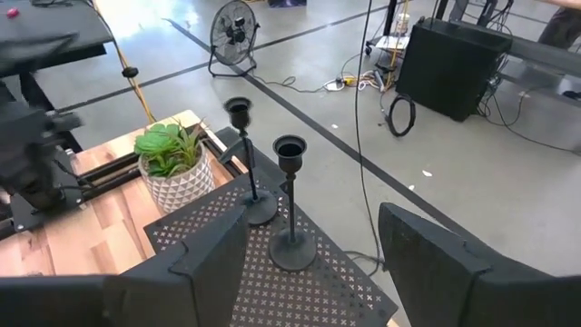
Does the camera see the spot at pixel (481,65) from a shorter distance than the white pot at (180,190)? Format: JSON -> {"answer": false}
